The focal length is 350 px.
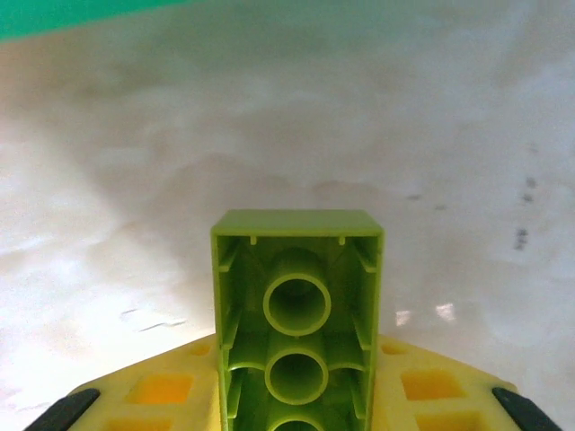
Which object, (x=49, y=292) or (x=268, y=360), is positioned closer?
(x=268, y=360)

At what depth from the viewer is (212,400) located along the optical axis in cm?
7.0

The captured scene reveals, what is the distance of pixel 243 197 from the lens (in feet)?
0.33

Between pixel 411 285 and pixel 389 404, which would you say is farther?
pixel 411 285

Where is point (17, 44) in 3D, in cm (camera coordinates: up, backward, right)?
(4.7, -9.5, -7.3)

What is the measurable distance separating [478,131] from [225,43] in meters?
0.07

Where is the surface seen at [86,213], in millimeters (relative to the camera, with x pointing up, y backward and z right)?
(2, -104, -59)

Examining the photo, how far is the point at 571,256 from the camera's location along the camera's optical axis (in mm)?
101

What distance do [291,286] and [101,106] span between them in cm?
7.2

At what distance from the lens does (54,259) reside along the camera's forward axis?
10.7 cm

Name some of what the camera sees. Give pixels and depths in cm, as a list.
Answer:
- yellow-green brick [296, 305]: 8.3 cm

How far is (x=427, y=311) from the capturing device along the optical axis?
105 millimetres

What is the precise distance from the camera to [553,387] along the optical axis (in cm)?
10.9

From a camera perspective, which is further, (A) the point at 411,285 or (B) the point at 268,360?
(A) the point at 411,285

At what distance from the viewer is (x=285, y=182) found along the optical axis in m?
0.10

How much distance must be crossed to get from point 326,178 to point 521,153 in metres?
0.05

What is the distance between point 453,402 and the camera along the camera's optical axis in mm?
60

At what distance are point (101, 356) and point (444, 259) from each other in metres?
0.11
